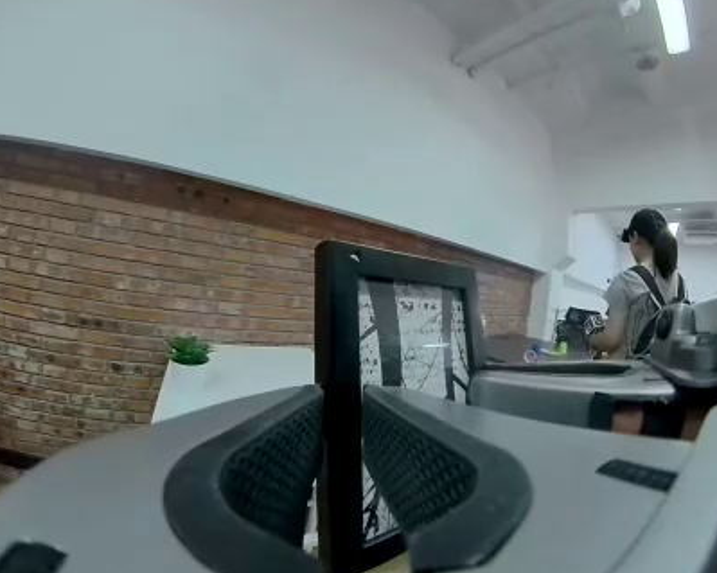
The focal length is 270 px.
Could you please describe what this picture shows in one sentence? A gripper with two dark textured fingers is at a black-framed picture in a room with a brick and white wall, with a small green plant and a person in a cap in the background.
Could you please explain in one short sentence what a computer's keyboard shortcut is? It is a key or combination of keys that quickly performs a command.
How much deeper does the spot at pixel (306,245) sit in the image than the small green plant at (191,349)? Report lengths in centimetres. 62 centimeters.
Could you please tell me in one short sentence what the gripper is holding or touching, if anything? The gripper is holding a black picture frame.
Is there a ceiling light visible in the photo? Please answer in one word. Yes
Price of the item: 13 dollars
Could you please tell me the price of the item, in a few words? 13 dollars
